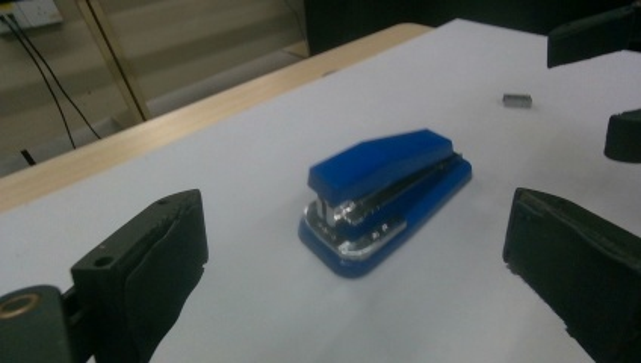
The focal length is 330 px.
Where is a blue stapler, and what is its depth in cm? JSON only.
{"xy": [383, 183], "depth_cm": 18.7}
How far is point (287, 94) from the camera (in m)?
0.363
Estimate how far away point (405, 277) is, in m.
0.188
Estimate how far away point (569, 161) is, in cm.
25.5
